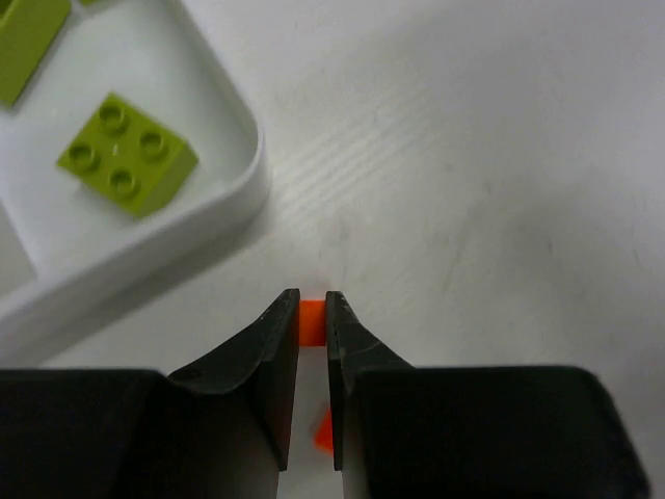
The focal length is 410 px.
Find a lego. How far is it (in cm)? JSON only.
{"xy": [126, 155], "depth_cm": 13.5}
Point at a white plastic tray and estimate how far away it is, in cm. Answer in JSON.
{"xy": [73, 250], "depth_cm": 14.9}
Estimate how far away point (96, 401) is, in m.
0.032
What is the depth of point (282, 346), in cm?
9.5
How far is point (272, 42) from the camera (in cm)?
16.6
